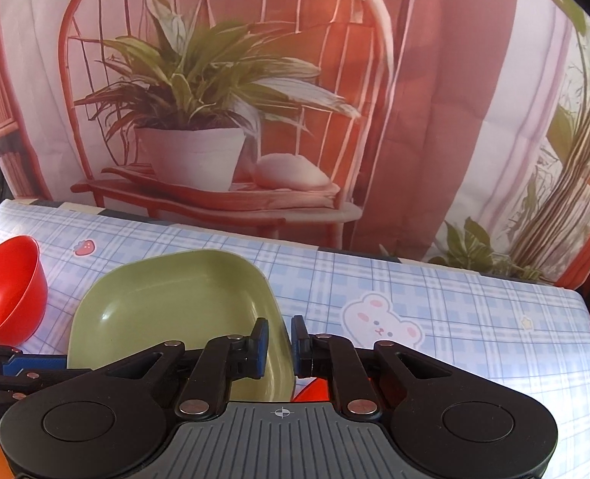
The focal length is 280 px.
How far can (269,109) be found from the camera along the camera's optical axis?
10.91 inches

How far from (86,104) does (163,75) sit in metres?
0.134

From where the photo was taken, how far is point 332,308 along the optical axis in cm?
21.8

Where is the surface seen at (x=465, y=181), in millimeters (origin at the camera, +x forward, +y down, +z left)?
(302, -73, -210)

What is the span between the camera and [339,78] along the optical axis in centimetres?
24.6

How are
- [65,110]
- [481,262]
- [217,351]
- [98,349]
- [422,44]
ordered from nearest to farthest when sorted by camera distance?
[217,351], [98,349], [422,44], [65,110], [481,262]

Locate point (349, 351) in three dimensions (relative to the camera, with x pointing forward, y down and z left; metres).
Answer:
(0.085, 0.035, -0.018)

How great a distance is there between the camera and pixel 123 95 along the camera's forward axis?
268 mm

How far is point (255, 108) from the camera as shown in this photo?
0.276m

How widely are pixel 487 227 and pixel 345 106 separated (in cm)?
25.8

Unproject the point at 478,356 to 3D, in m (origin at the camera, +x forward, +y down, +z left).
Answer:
(0.185, 0.093, -0.152)

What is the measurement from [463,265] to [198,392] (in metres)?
0.433

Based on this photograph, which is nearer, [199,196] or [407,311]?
[407,311]

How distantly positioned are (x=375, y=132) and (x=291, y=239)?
187 mm

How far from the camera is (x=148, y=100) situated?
27.3cm

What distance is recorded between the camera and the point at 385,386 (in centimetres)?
7.2

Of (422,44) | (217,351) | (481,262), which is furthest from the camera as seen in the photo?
(481,262)

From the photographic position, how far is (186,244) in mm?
259

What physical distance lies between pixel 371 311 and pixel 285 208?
194 mm

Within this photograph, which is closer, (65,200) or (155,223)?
(155,223)

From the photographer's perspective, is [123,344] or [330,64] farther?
[330,64]

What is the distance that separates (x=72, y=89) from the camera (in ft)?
0.839

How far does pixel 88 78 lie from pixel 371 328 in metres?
0.420
